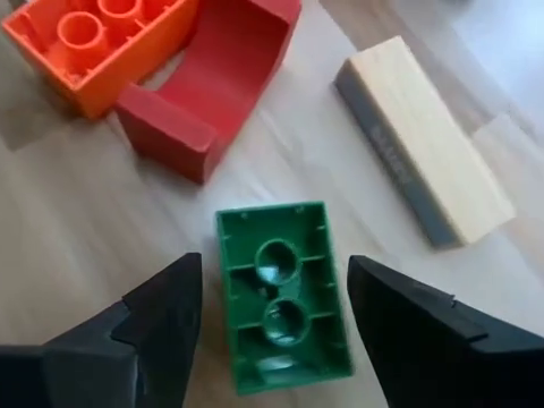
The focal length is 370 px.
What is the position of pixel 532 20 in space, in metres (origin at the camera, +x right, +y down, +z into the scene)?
(0.113, -0.080, 0.169)

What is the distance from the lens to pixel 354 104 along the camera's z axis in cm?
13.8

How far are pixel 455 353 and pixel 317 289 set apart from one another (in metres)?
0.04

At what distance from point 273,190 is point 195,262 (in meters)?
0.04

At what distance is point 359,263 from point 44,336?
95mm

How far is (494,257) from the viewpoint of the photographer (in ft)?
0.45

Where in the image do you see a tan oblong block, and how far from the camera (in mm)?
[424,143], 127 mm

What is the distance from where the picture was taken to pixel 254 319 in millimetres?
100

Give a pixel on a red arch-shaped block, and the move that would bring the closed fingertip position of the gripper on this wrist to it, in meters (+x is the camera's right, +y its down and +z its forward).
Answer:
(214, 92), offset (-0.022, -0.057, 0.014)

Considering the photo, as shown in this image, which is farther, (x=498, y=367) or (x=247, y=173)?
(x=247, y=173)

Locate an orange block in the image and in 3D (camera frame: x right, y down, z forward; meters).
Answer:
(102, 41), at (-0.051, -0.049, 0.107)

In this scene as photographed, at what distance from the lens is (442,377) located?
0.07 m

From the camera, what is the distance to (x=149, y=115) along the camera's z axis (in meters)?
0.10

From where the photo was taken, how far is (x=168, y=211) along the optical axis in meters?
0.12

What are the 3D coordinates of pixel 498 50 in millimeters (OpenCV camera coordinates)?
(95, -65, 162)

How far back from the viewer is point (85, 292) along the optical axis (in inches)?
4.32

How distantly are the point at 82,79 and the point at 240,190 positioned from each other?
2.33 inches

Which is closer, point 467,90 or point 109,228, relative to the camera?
point 109,228

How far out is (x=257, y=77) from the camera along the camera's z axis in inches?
4.99

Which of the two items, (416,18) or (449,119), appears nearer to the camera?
(449,119)
